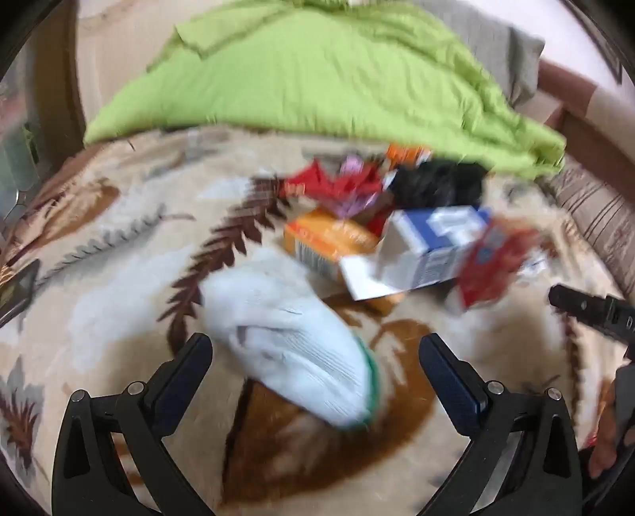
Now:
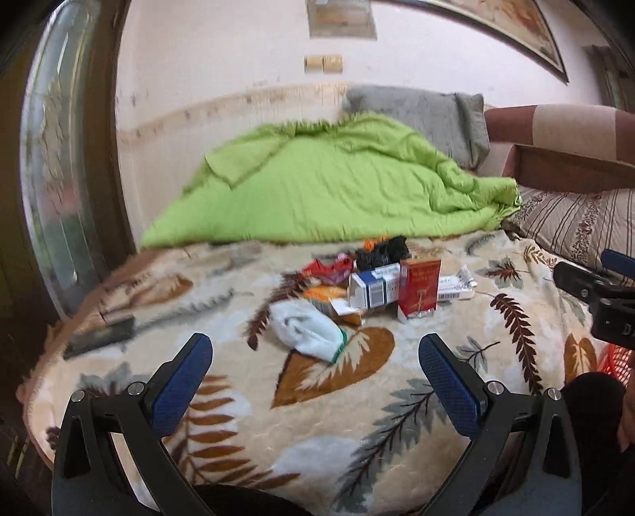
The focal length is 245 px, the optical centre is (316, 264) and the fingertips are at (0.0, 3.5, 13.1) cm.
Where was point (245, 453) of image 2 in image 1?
out of view
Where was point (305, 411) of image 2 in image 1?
out of view
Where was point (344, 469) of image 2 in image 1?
out of view
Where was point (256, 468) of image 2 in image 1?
out of view
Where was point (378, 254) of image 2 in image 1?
[436, 181]
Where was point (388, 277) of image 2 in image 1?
[462, 236]
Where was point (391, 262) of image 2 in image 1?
[461, 204]
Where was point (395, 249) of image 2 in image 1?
[468, 183]
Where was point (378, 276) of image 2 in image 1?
[441, 231]
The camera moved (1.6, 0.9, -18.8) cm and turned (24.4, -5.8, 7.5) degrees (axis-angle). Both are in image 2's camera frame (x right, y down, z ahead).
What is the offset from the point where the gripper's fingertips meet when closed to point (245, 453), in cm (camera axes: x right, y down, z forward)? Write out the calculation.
Same point in image 1: out of view, so can't triangulate
Depth by eye ≈ 15.9 cm
Right of the camera ≈ -6.2 cm
Down from the camera ≈ 16.4 cm
Offset = (right, down, depth) − fingertips = (-6.2, 16.4, 15.9) − (0.0, 3.5, 13.1) = (-6.2, 12.9, 2.8) cm
Between the fingers? no
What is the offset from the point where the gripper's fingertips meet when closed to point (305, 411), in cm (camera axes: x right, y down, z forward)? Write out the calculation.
Same point in image 1: out of view, so can't triangulate
Depth by eye ≈ 20.0 cm
Right of the camera ≈ -1.0 cm
Down from the camera ≈ 13.8 cm
Offset = (right, down, depth) − fingertips = (-1.0, 13.8, 20.0) − (0.0, 3.5, 13.1) = (-1.0, 10.3, 6.9) cm
Between the fingers? no
